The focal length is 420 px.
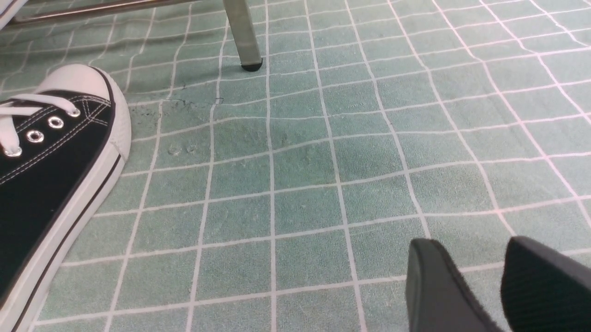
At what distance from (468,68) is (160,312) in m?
0.31

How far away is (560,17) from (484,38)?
7.9 centimetres

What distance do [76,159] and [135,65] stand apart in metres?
0.21

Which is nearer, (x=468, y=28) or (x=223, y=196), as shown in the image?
(x=223, y=196)

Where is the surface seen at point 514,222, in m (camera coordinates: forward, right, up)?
(0.249, 0.124, -0.029)

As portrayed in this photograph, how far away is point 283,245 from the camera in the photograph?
26.6cm

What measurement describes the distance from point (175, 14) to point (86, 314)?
1.408 feet

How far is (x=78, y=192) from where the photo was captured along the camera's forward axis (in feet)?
0.93

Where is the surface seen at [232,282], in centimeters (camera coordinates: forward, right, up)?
(25.4, -4.3, -6.6)

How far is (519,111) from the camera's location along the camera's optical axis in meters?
0.32

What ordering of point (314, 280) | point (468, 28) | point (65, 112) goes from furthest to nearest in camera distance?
1. point (468, 28)
2. point (65, 112)
3. point (314, 280)

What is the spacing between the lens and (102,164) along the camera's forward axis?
30.4 centimetres

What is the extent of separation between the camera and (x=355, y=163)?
30.6 centimetres

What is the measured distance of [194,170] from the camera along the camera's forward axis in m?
0.33

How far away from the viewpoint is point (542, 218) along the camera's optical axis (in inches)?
9.74

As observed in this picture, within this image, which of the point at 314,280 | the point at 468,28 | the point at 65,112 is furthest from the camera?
the point at 468,28

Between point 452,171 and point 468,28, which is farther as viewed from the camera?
point 468,28

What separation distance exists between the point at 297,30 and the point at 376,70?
5.12 inches

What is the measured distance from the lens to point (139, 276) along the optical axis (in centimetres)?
26.8

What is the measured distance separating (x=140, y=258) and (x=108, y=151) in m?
0.09

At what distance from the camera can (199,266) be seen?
0.27 meters

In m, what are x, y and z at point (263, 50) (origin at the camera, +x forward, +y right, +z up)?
(0.454, -0.044, 0.133)

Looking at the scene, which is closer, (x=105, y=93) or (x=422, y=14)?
(x=105, y=93)
